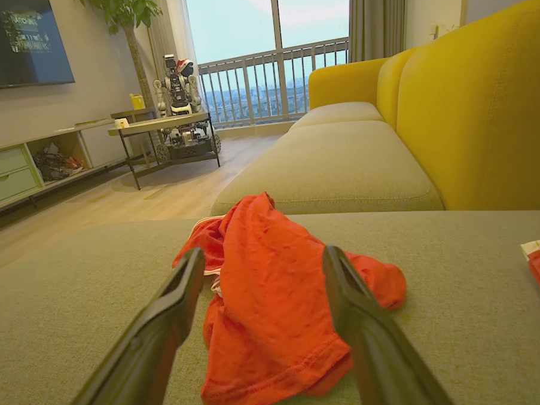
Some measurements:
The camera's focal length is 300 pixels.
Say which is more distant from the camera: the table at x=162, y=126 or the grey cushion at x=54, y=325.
table
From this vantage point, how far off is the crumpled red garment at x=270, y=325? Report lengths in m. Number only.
0.23
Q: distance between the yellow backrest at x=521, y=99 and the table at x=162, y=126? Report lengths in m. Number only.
2.07
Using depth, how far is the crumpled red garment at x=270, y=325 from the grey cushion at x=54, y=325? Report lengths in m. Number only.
0.26
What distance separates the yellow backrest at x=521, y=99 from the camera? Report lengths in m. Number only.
0.50
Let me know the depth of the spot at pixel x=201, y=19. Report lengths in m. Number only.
3.99
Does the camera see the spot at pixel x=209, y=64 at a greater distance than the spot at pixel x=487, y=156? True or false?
true
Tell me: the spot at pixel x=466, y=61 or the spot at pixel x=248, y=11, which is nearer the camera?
spot at pixel x=466, y=61
